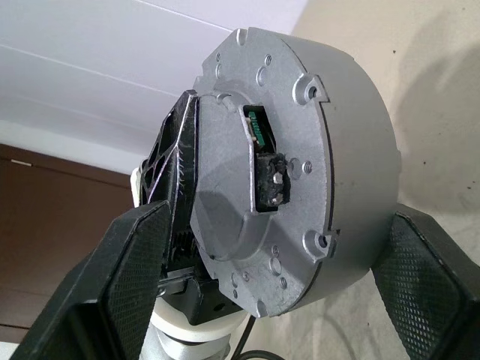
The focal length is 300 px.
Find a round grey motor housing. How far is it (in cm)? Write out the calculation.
Location: (277, 260)
Edges: (292, 309), (299, 39)
Size in the image = √((299 − 292)² + (309 − 39)²) = 270 px
Real size ≈ 7.5 cm
Distance from the camera = focal length × real size ÷ size in the image = 300 × 7.5 ÷ 270 = 8.3 cm
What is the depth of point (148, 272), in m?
0.08
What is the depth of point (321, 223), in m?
0.07
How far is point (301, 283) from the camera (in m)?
0.08
